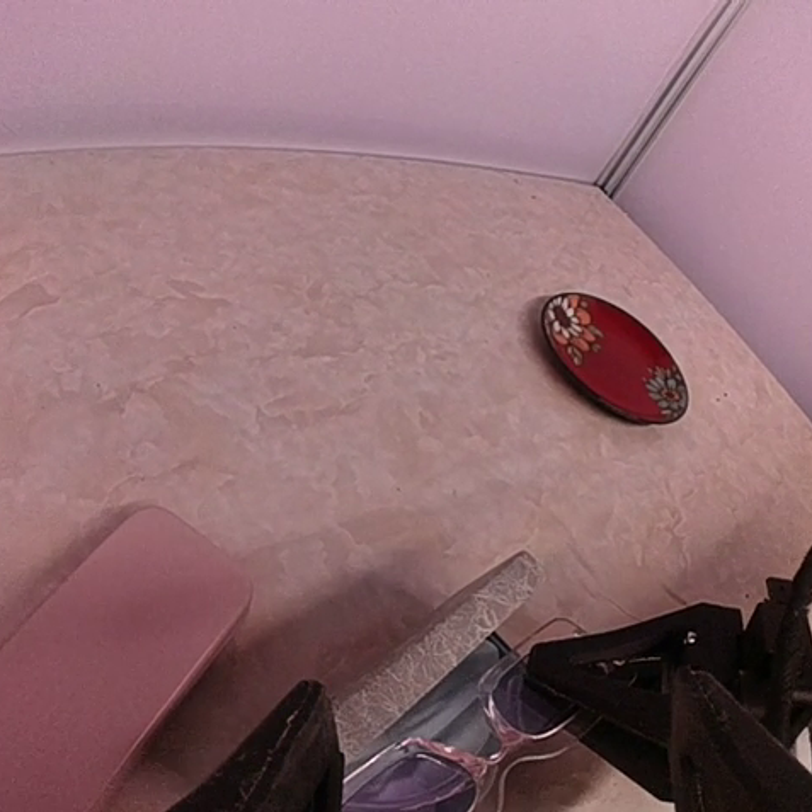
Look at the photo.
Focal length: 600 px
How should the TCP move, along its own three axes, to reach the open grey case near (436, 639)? Left by 2.3 cm, down by 8.1 cm, forward by 9.0 cm
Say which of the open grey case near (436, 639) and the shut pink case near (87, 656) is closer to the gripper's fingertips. Nearer: the open grey case
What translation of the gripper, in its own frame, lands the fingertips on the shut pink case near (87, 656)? Left by 16.1 cm, down by 8.0 cm, forward by 6.1 cm
